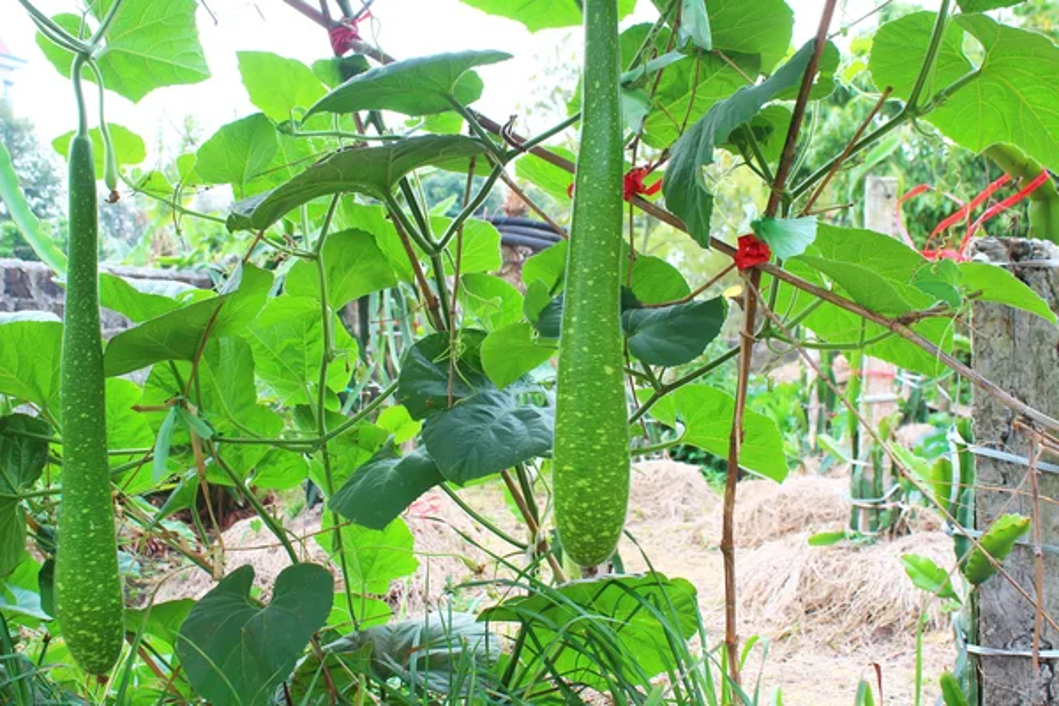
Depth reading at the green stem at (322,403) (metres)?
around 1.47 m
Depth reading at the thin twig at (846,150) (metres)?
around 1.20 m
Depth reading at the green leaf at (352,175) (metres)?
around 1.19 m
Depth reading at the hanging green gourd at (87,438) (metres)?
around 1.12 m
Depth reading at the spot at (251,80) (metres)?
around 1.42 m
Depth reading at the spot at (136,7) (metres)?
around 1.32 m
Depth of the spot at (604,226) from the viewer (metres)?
around 0.93 m
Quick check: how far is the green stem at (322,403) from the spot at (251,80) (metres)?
around 0.34 m
